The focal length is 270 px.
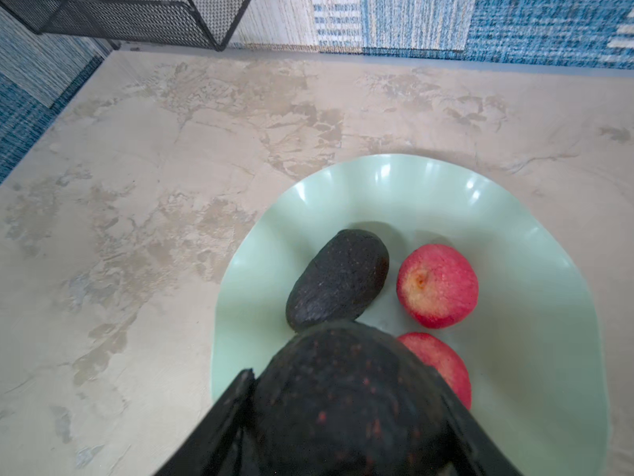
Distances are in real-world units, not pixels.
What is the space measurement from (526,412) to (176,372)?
26.6 cm

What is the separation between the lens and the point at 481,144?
0.843 ft

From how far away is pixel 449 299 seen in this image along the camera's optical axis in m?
0.168

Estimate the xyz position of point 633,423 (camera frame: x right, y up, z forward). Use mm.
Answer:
(203, -111, 157)

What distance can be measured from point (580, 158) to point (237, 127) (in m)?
0.372

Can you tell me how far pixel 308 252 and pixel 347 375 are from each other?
0.542 feet

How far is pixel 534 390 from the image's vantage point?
144 millimetres

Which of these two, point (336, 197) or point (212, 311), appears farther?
point (212, 311)

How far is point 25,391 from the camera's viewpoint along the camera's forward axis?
0.281 metres

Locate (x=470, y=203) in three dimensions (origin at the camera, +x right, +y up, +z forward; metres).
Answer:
(0.108, 0.023, 0.180)

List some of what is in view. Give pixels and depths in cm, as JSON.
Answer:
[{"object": "held avocado", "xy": [342, 362], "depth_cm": 6.8}]

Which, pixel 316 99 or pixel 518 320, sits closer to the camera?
pixel 518 320

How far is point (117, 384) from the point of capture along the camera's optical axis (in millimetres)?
260

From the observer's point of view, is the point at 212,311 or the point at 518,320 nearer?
the point at 518,320

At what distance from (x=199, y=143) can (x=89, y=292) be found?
20.0 centimetres

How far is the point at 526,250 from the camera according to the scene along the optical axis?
15.8 centimetres

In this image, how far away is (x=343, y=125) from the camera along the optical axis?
0.311 m

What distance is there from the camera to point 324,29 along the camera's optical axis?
370 mm
